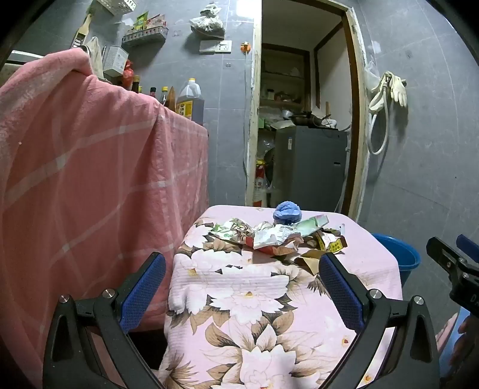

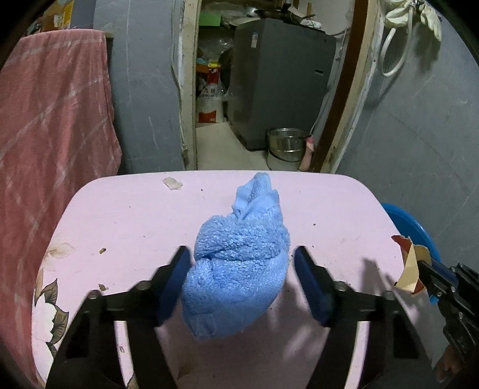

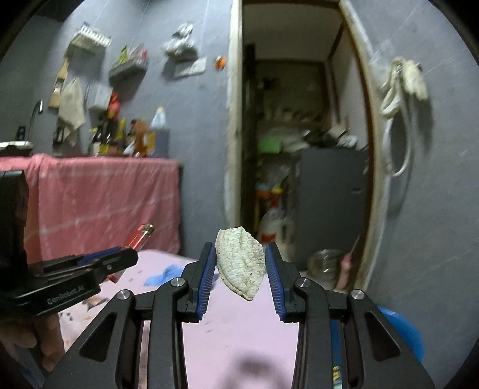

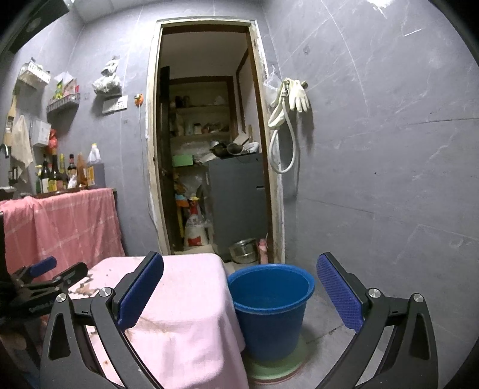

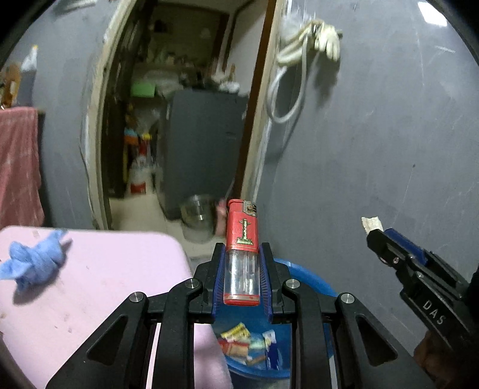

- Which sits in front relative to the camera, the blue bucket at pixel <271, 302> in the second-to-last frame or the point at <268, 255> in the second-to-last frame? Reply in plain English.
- Comparing the blue bucket at pixel <271, 302> in the second-to-last frame with the point at <268, 255> in the second-to-last frame, the nearer to the camera is the blue bucket at pixel <271, 302> in the second-to-last frame.
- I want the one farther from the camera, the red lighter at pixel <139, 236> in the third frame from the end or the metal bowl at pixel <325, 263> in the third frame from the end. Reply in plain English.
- Between the red lighter at pixel <139, 236> in the third frame from the end and the metal bowl at pixel <325, 263> in the third frame from the end, the object deeper in the scene is the metal bowl.
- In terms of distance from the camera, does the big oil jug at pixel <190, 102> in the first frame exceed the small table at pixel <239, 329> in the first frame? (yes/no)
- Yes
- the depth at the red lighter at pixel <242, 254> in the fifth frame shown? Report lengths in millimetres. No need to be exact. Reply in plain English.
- Measured from the camera, the red lighter at pixel <242, 254> in the fifth frame shown is 116 millimetres away.
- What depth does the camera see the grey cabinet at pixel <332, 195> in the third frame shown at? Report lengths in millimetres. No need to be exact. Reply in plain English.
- The z-distance from the camera to the grey cabinet at pixel <332, 195> in the third frame shown is 1075 millimetres.
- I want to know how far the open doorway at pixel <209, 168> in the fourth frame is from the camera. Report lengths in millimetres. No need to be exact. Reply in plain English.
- Along the camera's viewing axis, the open doorway at pixel <209, 168> in the fourth frame is 1371 millimetres out.
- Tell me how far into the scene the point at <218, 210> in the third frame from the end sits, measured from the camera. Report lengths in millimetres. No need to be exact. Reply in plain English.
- The point at <218, 210> in the third frame from the end lies at roughly 841 millimetres from the camera.
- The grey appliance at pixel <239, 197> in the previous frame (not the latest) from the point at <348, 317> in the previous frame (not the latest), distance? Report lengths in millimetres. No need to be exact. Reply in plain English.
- A straight line from the grey appliance at pixel <239, 197> in the previous frame (not the latest) to the point at <348, 317> in the previous frame (not the latest) would be 1402 millimetres long.
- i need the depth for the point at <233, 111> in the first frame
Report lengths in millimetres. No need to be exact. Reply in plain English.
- Relative to the camera, the point at <233, 111> in the first frame sits at a depth of 855 millimetres.
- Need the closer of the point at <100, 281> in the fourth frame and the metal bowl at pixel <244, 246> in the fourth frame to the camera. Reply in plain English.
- Between the point at <100, 281> in the fourth frame and the metal bowl at pixel <244, 246> in the fourth frame, the one more in the foreground is the point at <100, 281> in the fourth frame.
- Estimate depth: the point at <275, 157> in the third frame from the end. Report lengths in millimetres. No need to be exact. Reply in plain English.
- The distance between the lens and the point at <275, 157> in the third frame from the end is 1923 millimetres.
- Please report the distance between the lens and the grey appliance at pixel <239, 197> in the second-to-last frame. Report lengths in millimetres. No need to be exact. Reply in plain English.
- The range from the camera to the grey appliance at pixel <239, 197> in the second-to-last frame is 1463 millimetres.
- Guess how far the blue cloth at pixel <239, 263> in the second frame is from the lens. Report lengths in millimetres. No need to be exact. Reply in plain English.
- The blue cloth at pixel <239, 263> in the second frame sits 98 millimetres from the camera.
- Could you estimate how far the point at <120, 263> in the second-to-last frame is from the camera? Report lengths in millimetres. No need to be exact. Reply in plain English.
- The z-distance from the camera to the point at <120, 263> in the second-to-last frame is 516 millimetres.
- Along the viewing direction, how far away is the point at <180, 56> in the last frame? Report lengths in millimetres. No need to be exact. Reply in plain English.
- The z-distance from the camera to the point at <180, 56> in the last frame is 1415 millimetres.
